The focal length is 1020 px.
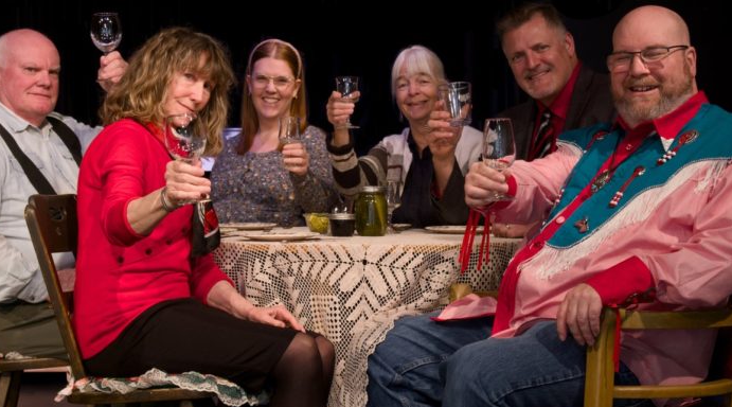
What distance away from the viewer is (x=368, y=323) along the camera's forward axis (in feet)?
9.51

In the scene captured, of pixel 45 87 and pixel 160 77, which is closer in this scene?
pixel 160 77

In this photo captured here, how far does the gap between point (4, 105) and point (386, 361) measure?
203 cm

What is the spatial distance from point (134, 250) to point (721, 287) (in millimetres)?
1418

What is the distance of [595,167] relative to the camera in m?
2.74

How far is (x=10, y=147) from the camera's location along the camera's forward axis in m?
3.66

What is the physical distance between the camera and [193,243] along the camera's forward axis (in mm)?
2759

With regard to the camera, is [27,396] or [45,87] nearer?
[45,87]

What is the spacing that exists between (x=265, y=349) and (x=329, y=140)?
1.42 metres

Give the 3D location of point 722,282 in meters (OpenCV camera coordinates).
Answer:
(0.78, 0.17, 2.25)

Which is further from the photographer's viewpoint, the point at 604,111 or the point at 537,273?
the point at 604,111

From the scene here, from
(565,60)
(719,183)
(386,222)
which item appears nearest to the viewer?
(719,183)

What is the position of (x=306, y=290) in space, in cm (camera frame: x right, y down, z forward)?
(-17, 25, 293)

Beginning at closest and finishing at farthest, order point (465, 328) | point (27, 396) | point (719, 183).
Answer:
point (719, 183) < point (465, 328) < point (27, 396)

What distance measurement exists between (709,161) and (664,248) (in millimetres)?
231

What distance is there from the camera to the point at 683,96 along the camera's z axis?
2573mm

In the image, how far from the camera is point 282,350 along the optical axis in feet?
8.39

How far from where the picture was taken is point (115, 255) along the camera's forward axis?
257cm

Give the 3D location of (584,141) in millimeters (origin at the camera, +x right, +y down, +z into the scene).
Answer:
(620, -176, 2909)

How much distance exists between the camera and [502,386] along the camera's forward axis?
2.29 m

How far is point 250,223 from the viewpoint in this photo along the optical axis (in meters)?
3.67

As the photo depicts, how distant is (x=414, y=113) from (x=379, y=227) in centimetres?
124

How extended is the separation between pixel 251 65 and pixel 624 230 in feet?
7.15
